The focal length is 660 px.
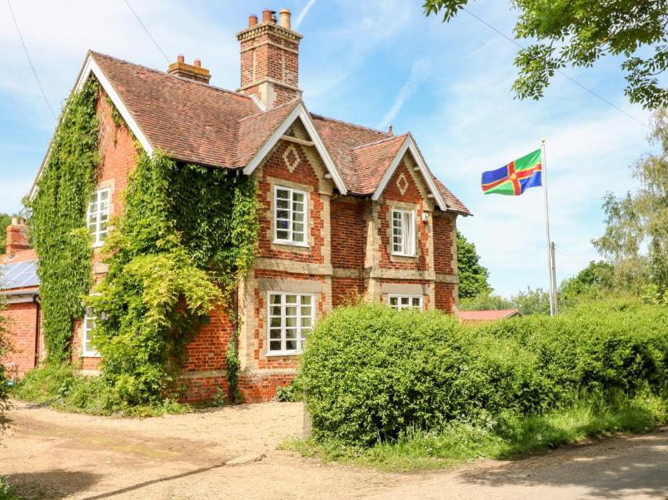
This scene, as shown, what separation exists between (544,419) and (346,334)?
12.7 feet

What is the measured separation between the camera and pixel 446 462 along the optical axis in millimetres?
9724

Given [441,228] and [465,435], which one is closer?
[465,435]

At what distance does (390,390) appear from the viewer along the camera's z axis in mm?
10226

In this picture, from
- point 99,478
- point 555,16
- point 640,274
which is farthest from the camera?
point 640,274

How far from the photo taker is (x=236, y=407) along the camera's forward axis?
17.6 m

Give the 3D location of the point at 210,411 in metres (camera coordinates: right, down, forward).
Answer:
(-3.14, 4.11, 16.88)

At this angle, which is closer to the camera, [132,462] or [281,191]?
[132,462]

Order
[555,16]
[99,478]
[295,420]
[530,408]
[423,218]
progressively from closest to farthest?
[555,16]
[99,478]
[530,408]
[295,420]
[423,218]

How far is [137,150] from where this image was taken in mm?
17944

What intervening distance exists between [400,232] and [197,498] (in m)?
16.4

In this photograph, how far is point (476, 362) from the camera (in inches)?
424

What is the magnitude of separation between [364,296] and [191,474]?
12948 millimetres

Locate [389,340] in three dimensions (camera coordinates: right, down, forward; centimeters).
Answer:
(89, 145, 1049)

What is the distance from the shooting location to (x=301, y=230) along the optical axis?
2057 centimetres

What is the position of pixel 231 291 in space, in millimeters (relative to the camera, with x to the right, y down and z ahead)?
(-2852, 1160, 18458)

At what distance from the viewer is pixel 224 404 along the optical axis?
17.9m

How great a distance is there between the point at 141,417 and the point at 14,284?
33.5ft

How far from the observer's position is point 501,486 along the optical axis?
8080mm

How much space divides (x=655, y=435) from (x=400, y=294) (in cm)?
1193

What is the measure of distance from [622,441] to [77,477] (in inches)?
348

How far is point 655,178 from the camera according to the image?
33198mm
